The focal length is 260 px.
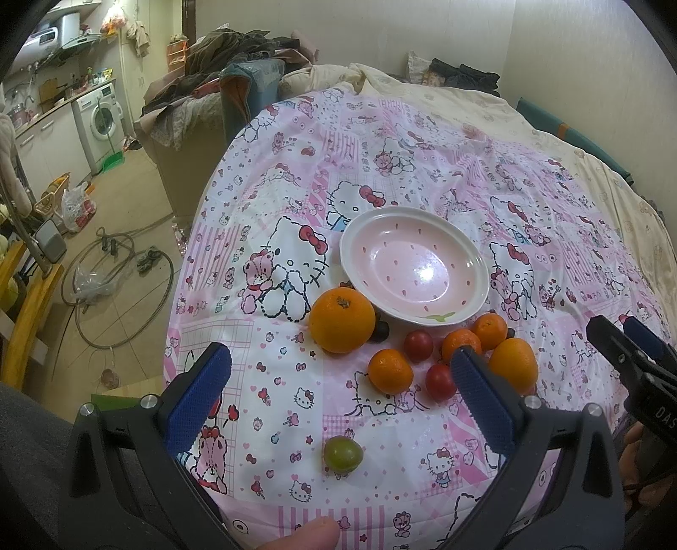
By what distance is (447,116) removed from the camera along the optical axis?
0.848 metres

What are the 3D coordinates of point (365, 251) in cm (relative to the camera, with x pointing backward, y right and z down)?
(-33.8, 3.3, -2.5)

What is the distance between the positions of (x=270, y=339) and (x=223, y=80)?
457 millimetres

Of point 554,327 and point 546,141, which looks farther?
point 546,141

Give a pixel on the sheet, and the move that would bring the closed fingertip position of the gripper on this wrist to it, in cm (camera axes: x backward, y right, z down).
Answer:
(296,203), offset (-22.6, -6.1, -13.0)

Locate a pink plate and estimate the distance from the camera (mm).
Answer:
[415, 262], 342 mm

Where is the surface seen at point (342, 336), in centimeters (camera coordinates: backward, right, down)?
(-22.2, 0.2, 5.7)

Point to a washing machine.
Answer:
(102, 121)

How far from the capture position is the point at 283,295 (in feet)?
0.864

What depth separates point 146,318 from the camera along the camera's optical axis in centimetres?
74.2

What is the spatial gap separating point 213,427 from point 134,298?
0.932m

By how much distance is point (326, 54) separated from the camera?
1.139 metres

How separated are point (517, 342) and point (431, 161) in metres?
0.460

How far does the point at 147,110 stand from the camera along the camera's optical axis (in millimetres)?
586

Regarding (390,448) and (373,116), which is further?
(373,116)

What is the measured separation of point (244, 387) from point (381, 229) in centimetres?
27.0

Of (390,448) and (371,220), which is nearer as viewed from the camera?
(390,448)

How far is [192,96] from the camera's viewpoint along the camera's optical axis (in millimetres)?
555

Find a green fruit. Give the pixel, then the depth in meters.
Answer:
[343, 454], 0.158 meters

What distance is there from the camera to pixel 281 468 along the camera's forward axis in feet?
0.509

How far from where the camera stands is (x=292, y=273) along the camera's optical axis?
0.281 metres
